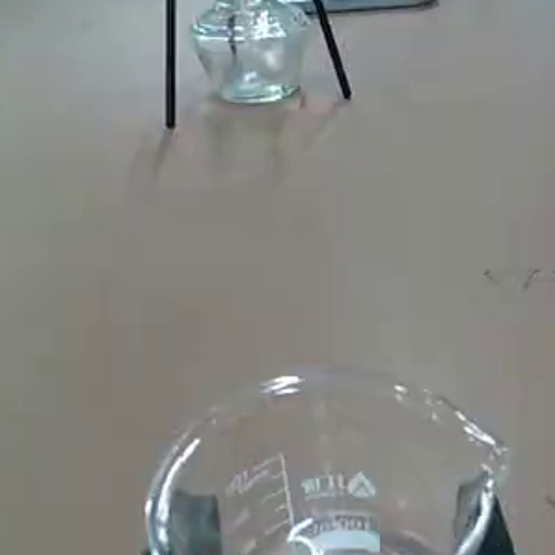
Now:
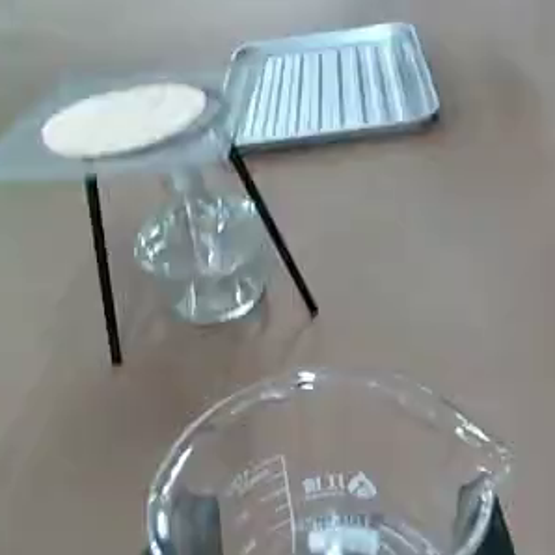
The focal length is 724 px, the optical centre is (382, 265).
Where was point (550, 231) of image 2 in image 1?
[547, 58]
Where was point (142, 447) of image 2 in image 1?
[207, 169]
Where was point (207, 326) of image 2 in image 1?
[250, 107]
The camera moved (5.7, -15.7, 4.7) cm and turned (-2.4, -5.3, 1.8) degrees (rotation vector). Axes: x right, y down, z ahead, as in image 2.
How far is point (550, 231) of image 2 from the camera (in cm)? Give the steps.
Same point in image 1: (547, 58)
Lens distortion: small
Corrected for the turn = (547, 58) rotated by (2.4, 5.3, -1.8) degrees = (614, 13)
Shift in y = 13 - 231 = -218 px
Pixels from centre = 13 - 265 = -252 px
Depth = (focal length * move down - pixels from centre * move ahead) / shift = (724 * (-15.7) - (-252) * 4.7) / (-218) = (-11366.8 - (-1184.4)) / (-218) = -10182.4 / (-218) = 46.7 cm
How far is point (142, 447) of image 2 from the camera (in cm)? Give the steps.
Same point in image 1: (207, 169)
Lens distortion: small
Corrected for the turn = (207, 169) rotated by (2.4, 5.3, -1.8) degrees = (272, 144)
Shift in y = 144 - 447 = -303 px
Pixels from centre = 144 - 265 = -121 px
Depth = (focal length * move down - pixels from centre * move ahead) / shift = (724 * (-15.7) - (-121) * 4.7) / (-303) = (-11366.8 - (-568.7)) / (-303) = -10798.1 / (-303) = 35.6 cm
